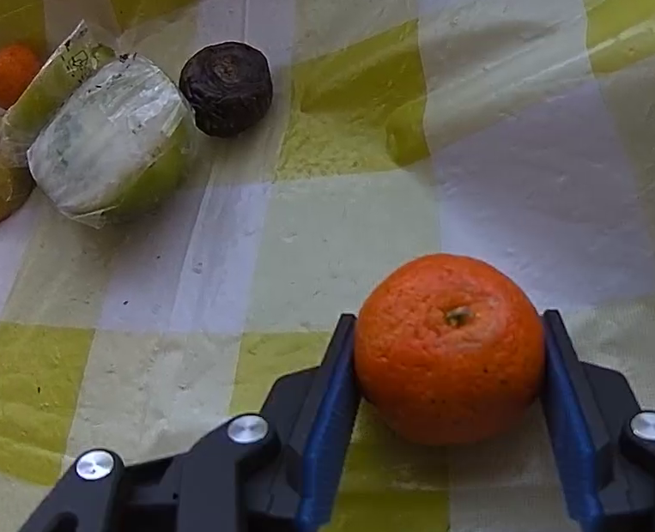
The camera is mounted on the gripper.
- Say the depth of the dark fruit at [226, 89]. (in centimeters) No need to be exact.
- Looking through the camera, the dark fruit at [226, 89] is about 18 cm away.
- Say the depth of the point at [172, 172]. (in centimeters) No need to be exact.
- Looking through the camera, the point at [172, 172] is about 17 cm away.
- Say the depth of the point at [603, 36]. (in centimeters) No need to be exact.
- Looking through the camera, the point at [603, 36] is about 12 cm away.
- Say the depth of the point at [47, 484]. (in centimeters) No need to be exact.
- Looking through the camera, the point at [47, 484] is about 14 cm away.
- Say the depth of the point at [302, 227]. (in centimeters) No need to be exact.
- Looking through the camera, the point at [302, 227] is about 17 cm away.
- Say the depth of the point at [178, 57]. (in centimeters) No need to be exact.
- Looking through the camera, the point at [178, 57] is about 23 cm away.
